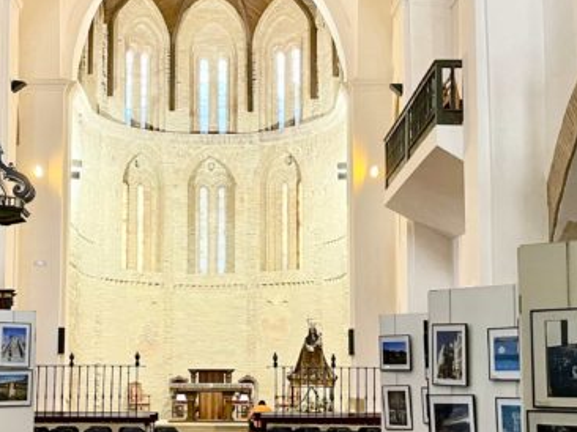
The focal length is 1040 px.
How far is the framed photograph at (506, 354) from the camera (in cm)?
705.1
